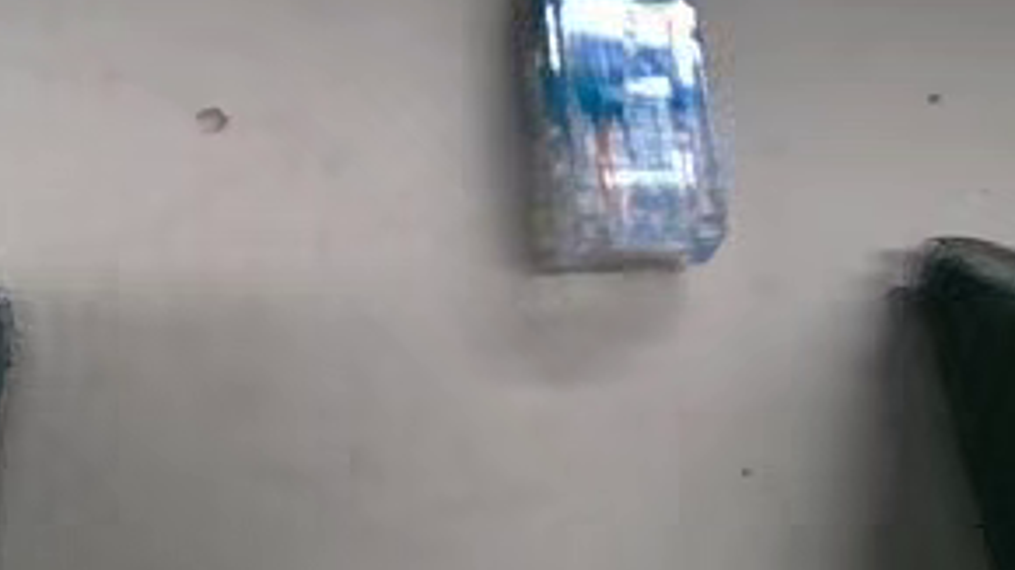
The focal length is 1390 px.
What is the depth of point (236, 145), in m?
0.109
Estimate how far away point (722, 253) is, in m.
0.102
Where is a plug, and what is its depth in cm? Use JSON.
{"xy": [624, 124], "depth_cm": 10.3}
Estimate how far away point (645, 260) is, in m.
0.102
